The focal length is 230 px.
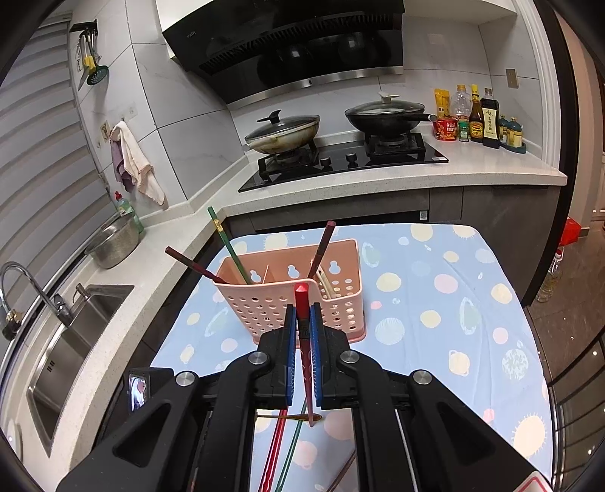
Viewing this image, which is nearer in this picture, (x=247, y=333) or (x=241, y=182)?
(x=247, y=333)

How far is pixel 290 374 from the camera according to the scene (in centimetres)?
7.6

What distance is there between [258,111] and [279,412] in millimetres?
1277

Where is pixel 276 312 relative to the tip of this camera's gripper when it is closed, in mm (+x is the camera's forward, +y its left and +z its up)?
(168, 36, -38)

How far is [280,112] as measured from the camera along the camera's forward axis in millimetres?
1055

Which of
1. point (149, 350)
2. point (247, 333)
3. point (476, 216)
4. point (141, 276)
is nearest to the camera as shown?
point (247, 333)

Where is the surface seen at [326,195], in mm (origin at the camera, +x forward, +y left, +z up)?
(682, -67, 175)

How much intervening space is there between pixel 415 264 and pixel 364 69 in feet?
3.087

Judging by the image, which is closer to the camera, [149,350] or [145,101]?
[149,350]

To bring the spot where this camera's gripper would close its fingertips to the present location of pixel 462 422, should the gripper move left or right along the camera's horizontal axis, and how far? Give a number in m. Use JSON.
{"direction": "right", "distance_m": 0.045}

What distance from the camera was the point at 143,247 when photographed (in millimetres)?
715

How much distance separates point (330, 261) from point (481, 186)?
24.49 inches

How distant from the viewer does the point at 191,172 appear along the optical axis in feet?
2.637

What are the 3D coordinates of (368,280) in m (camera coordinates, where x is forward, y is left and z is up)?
(0.425, -0.119, -0.048)

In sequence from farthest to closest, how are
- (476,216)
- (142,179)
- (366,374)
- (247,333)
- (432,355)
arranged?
(142,179) → (476,216) → (247,333) → (432,355) → (366,374)

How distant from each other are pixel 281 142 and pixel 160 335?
0.743 meters

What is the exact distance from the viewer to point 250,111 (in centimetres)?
106.7

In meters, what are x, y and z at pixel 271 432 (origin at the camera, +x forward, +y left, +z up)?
(0.244, 0.043, -0.236)

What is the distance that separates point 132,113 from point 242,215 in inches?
23.91

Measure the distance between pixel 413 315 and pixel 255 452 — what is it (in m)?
0.310

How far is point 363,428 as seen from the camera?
4.7cm

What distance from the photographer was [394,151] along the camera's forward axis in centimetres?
76.3

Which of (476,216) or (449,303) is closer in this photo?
(449,303)

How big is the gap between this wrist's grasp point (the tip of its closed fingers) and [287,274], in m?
0.211

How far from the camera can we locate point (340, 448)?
21.0 cm

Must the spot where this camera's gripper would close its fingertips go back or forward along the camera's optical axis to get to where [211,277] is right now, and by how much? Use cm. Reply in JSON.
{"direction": "forward", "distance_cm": 15.8}

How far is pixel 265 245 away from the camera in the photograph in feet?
1.905
